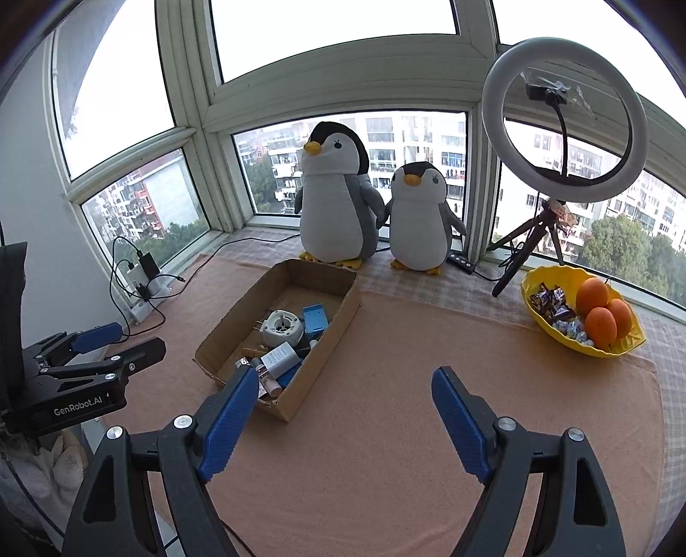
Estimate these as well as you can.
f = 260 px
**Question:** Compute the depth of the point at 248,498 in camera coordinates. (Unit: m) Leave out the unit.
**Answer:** 0.242

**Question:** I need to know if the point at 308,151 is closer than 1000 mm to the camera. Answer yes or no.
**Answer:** yes

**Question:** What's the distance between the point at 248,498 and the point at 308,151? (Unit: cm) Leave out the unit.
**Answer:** 55.9

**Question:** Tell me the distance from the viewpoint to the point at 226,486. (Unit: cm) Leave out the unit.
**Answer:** 25.3

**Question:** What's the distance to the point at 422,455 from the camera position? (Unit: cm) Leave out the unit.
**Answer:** 26.6

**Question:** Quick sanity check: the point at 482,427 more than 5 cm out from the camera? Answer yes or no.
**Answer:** yes

